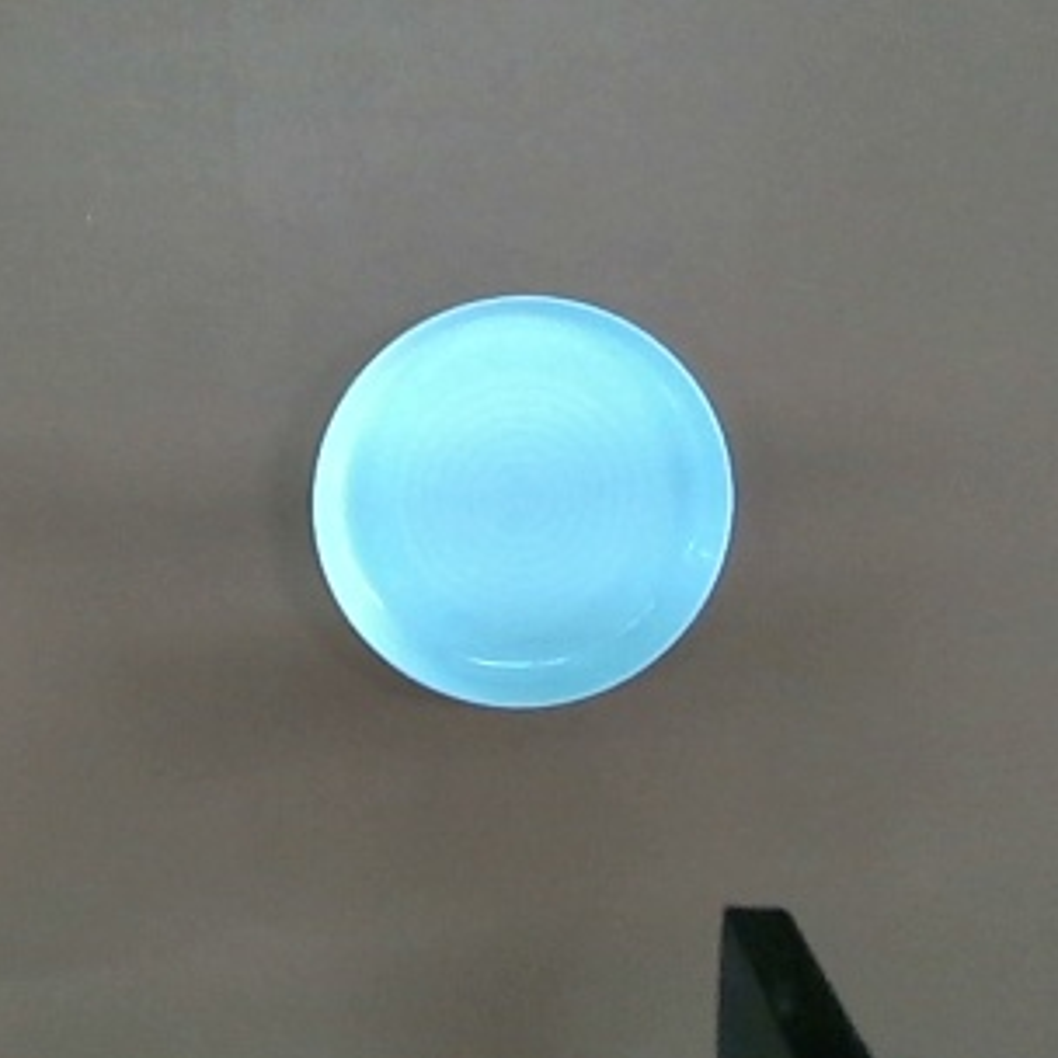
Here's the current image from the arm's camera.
| the blue plate_width | 184 millimetres. |
| measured depth of the blue plate | 605 millimetres. |
